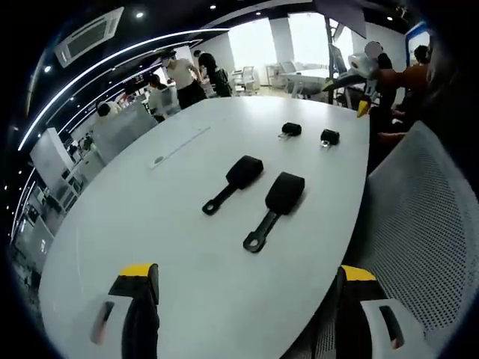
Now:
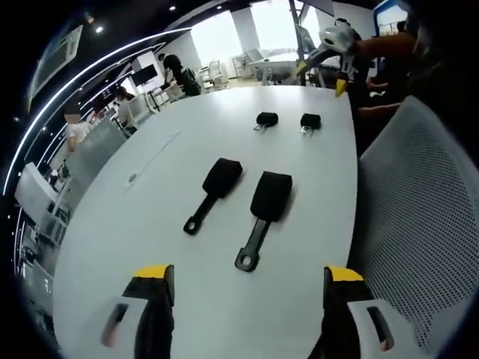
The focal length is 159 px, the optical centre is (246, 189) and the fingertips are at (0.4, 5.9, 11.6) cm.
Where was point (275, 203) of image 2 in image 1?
[287, 199]
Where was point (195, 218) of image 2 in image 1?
[214, 201]
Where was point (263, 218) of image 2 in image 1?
[274, 211]
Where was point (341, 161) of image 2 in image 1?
[351, 175]
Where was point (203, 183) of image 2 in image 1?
[226, 173]
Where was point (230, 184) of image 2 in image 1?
[251, 178]
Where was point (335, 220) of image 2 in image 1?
[338, 221]
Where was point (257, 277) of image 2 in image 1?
[262, 258]
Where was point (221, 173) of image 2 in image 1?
[243, 168]
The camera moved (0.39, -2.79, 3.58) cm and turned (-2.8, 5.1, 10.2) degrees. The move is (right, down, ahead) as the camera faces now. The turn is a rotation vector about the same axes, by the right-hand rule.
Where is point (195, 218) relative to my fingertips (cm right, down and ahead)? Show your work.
Same point in image 1: (214, 201)
Lens distortion: small
Corrected for the turn = (214, 201) rotated by (2.8, -5.1, -10.2) degrees = (201, 200)
Disparity in y = 200 - 218 = -18 px
Pixels from centre = 200 - 189 = 11 px
Depth = (focal length * move down - pixels from centre * move ahead) / disparity = (159 * (-2.79) - 11 * 3.58) / (-18) = (-443.61 - 39.38) / (-18) = -482.99 / (-18) = 26.8 cm
Right of the camera: about -9.1 cm
Down from the camera: about 5.1 cm
From the fingertips = (right, down, depth) - fingertips = (-9.1, 5.1, 26.8) - (0.4, 5.9, 11.6) = (-9.5, -0.8, 15.2) cm
Would the fingertips close on that exact spot? no
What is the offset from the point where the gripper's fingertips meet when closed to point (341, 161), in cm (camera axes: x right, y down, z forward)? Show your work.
Same point in image 1: (351, 175)
Lens distortion: too large to triangulate
Depth: about 27.2 cm
Right of the camera: about 18.8 cm
Down from the camera: about -5.6 cm
From the fingertips = (right, down, depth) - fingertips = (18.8, -5.6, 27.2) - (0.4, 5.9, 11.6) = (18.4, -11.5, 15.6) cm
Would the fingertips close on that exact spot? no
